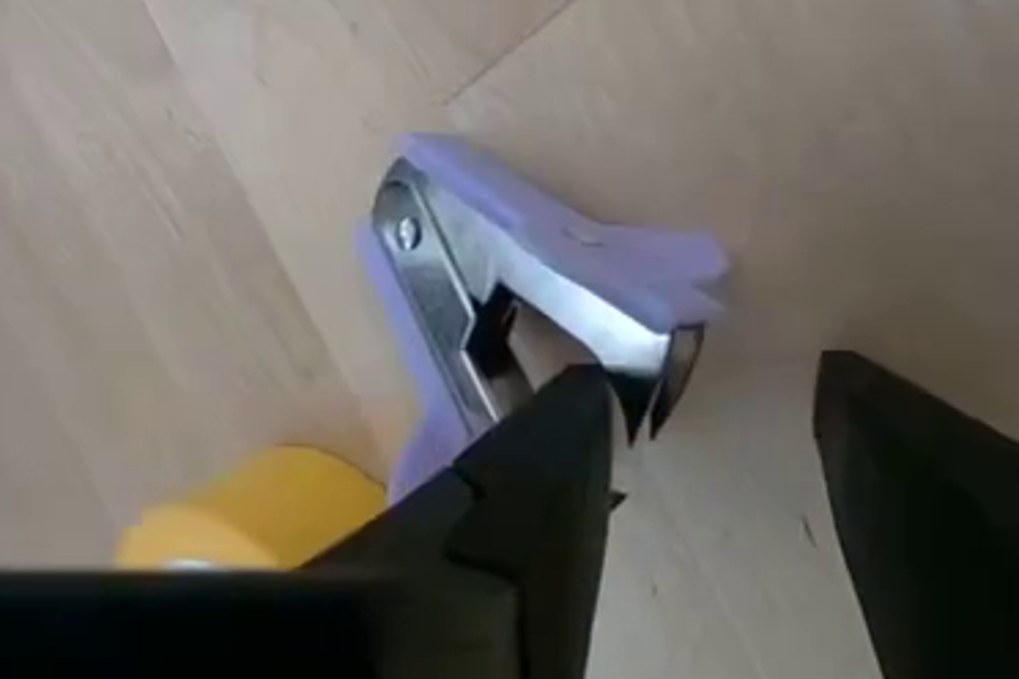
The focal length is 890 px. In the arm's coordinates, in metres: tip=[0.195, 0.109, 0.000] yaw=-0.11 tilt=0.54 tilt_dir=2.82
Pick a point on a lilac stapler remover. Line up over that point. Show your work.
Lilac stapler remover: pixel (530, 286)
Going straight down, the gripper lands at: (712, 383)
Gap right in the picture ~ -0.023 m
Gap up in the picture ~ 0.011 m
Picture right, in the arm's axes = (cos(yaw), sin(yaw)) = (cos(-0.11), sin(-0.11)) = (0.994, -0.110)
Picture up, in the arm's axes = (-sin(yaw), cos(yaw)) = (0.110, 0.994)
Move = gap right * picture right + gap up * picture up = -0.023 * (0.994, -0.110) + 0.011 * (0.110, 0.994) = (-0.022, 0.013) m
Target = tip + move = (0.195, 0.109) + (-0.022, 0.013) = (0.173, 0.122) m
Length of the move = sqrt((-0.022)**2 + 0.013**2) = 0.026 m
Lined up to begin with (within 0.02 m)? 0.026 >= 0.02, so no
